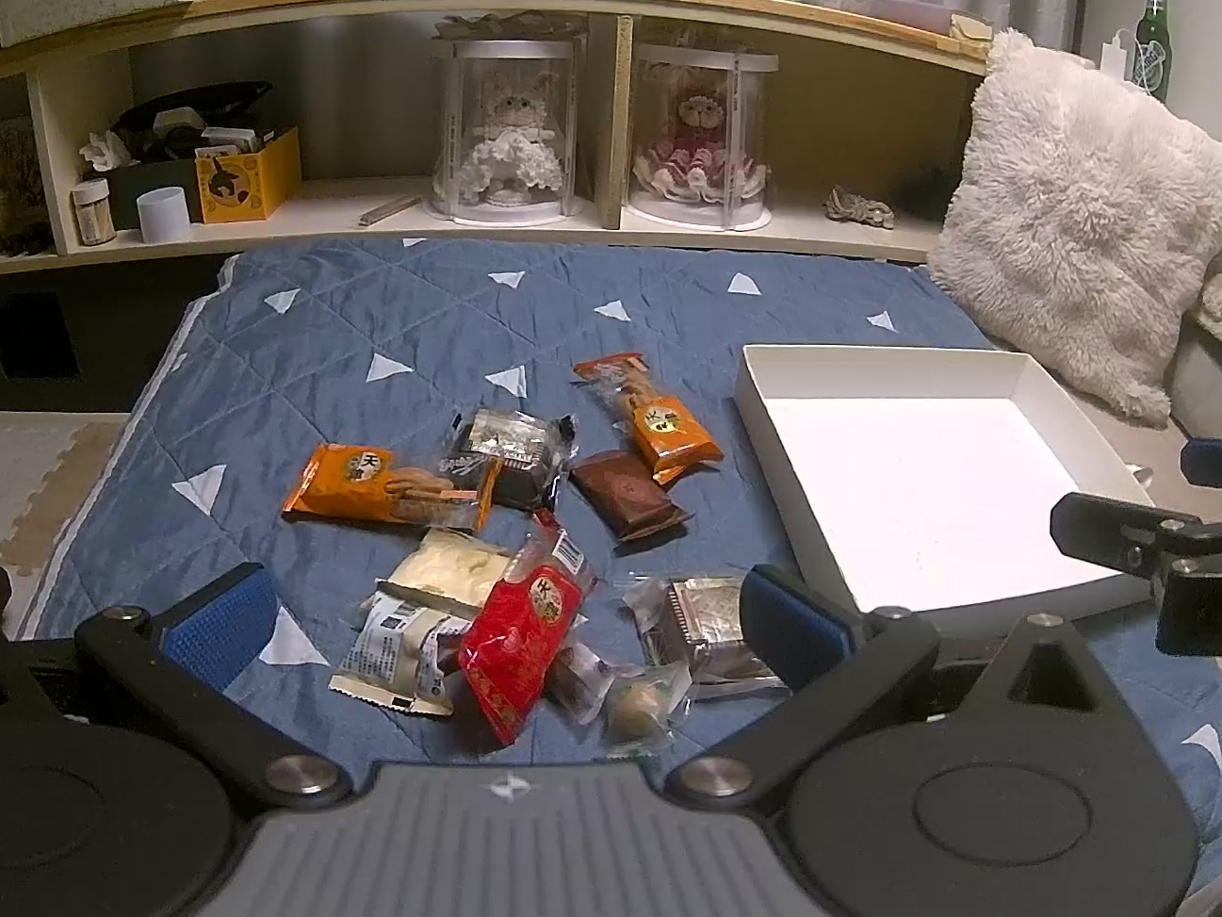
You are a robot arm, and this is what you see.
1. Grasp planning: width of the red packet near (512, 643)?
0.043 meters wide.
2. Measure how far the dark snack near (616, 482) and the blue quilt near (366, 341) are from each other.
About 0.252 meters apart.
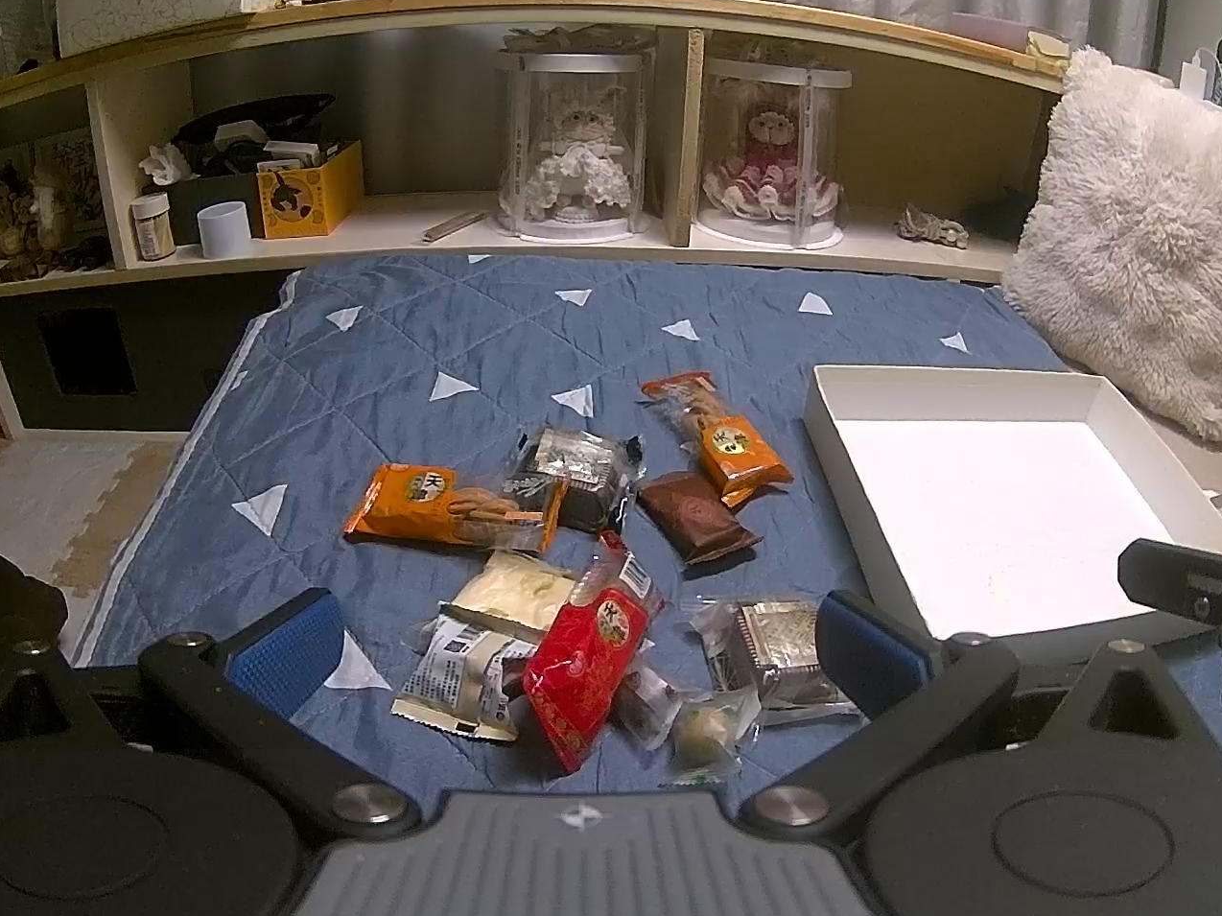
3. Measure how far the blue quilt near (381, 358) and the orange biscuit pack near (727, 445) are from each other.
About 0.294 meters apart.
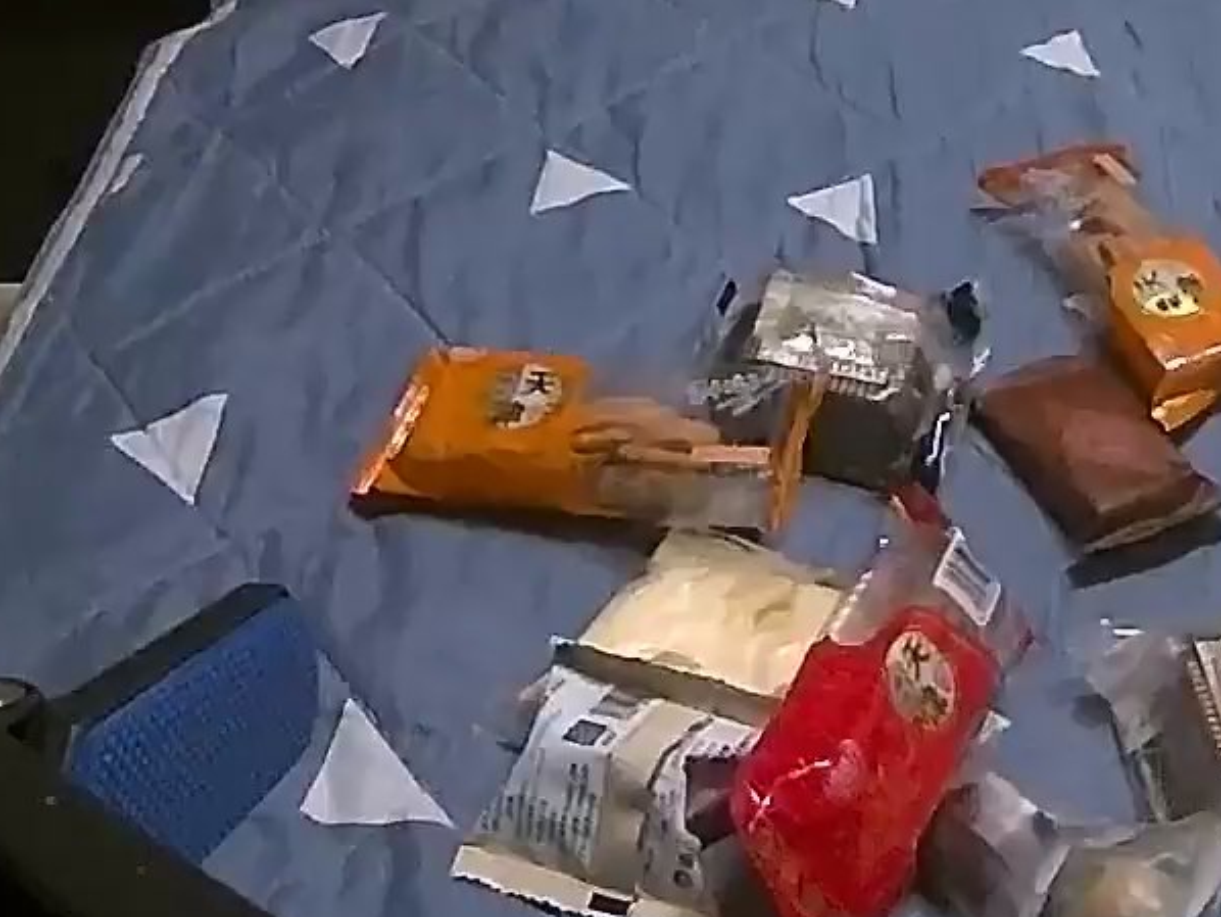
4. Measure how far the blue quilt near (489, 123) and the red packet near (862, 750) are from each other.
About 0.345 meters apart.
